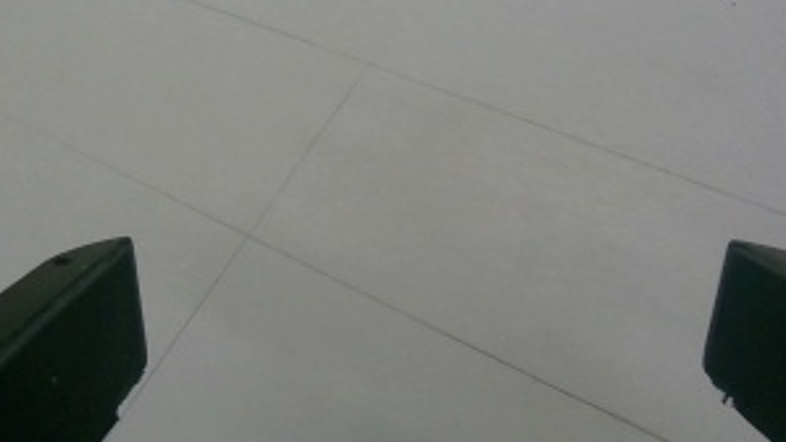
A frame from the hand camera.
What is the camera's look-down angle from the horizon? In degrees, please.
Approximately 62°
